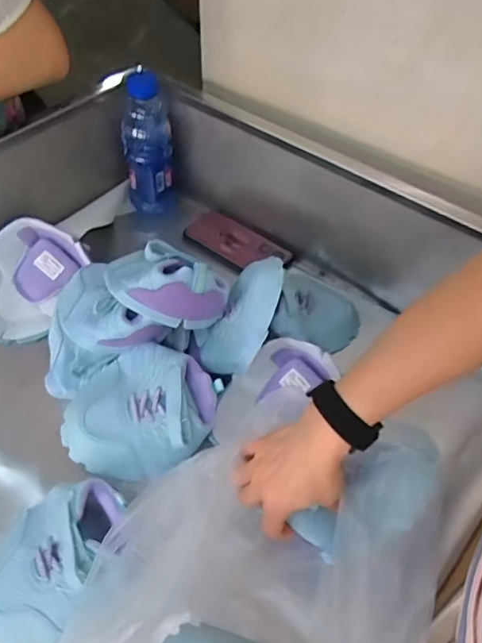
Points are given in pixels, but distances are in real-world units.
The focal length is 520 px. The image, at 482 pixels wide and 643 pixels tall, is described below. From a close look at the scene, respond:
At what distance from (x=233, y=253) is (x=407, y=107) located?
12.23 inches

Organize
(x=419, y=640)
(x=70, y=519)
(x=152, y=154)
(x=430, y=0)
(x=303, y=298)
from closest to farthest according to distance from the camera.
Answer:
1. (x=419, y=640)
2. (x=70, y=519)
3. (x=430, y=0)
4. (x=303, y=298)
5. (x=152, y=154)

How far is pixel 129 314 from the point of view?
0.567 metres

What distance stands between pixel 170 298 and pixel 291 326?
161mm

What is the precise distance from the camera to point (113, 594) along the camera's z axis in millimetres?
443

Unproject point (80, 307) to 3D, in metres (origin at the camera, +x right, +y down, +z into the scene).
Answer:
(-0.182, -0.015, 0.597)

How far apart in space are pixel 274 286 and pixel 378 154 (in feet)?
0.758

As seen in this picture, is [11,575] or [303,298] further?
[303,298]

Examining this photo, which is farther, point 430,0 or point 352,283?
point 352,283

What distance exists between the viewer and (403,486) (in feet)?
1.483

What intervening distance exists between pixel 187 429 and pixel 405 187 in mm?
368

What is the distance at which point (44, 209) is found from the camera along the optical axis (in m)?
0.824

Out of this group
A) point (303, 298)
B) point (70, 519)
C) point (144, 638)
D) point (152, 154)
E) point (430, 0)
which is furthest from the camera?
point (152, 154)

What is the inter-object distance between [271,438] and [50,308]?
391mm

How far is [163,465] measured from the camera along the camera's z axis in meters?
0.546

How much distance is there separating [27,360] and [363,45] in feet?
1.841

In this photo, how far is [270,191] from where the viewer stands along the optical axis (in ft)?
2.625

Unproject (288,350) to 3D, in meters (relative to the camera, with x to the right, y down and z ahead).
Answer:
(0.058, 0.036, 0.631)

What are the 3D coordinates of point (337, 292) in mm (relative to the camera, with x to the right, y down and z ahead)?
(141, -41, 759)

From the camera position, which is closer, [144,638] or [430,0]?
[144,638]

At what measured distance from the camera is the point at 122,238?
0.859 meters

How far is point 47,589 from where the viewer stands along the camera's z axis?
463mm

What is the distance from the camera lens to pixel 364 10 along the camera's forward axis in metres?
0.597
